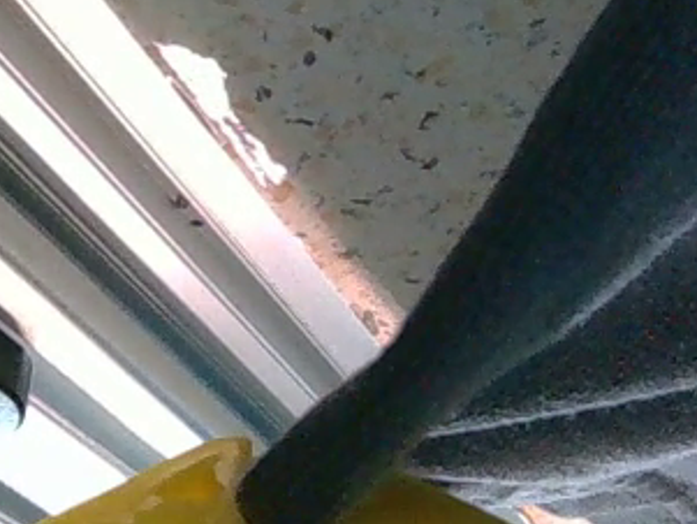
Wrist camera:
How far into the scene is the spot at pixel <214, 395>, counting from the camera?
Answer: 6.3 inches
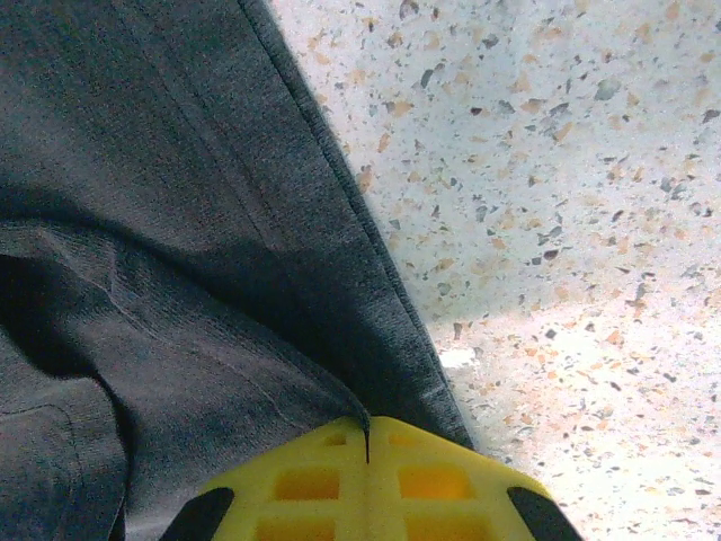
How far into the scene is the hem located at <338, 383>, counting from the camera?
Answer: 4.1 inches
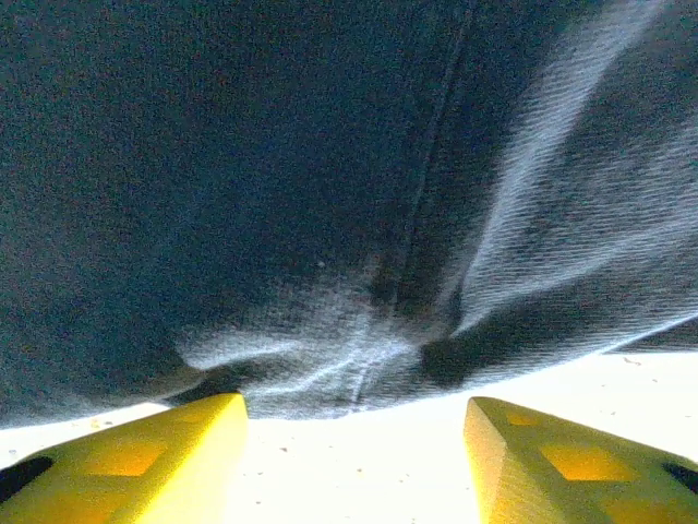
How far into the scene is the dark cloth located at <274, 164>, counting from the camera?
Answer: 2.8 inches
